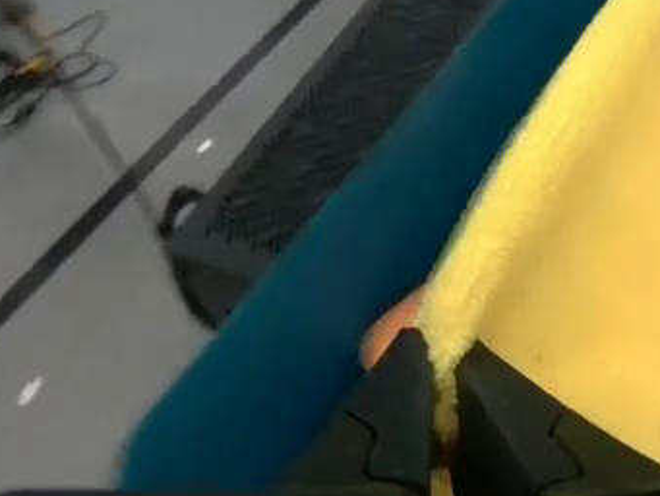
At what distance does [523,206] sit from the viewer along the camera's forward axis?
12.4cm

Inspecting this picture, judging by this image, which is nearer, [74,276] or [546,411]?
[546,411]

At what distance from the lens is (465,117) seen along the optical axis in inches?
8.08

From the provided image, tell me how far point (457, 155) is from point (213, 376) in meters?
0.11

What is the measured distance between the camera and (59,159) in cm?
182.9

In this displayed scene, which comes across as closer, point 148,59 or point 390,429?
point 390,429

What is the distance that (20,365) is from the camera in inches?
54.99

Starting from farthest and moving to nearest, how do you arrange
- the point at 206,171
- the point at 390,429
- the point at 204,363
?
the point at 206,171 → the point at 204,363 → the point at 390,429

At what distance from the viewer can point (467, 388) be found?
83mm

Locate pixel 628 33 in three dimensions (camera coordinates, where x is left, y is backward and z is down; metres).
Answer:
(-0.074, -0.149, -0.053)

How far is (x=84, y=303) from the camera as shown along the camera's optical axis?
146.8 centimetres

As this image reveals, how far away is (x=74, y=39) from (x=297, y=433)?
236.9 centimetres

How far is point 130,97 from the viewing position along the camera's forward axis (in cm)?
193.9

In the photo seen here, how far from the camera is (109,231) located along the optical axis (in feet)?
5.25

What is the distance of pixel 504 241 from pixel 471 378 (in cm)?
4.3

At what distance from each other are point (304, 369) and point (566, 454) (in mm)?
111

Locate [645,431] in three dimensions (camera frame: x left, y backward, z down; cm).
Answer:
(-6.3, -12.0, 3.7)

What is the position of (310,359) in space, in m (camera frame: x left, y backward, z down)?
(0.005, -0.169, 0.030)

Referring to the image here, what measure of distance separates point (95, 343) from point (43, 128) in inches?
34.00

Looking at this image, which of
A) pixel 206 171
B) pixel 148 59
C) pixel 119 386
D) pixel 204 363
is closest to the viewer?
pixel 204 363

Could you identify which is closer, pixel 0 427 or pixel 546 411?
pixel 546 411

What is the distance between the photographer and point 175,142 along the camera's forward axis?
175.9cm

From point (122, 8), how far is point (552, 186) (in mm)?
2445
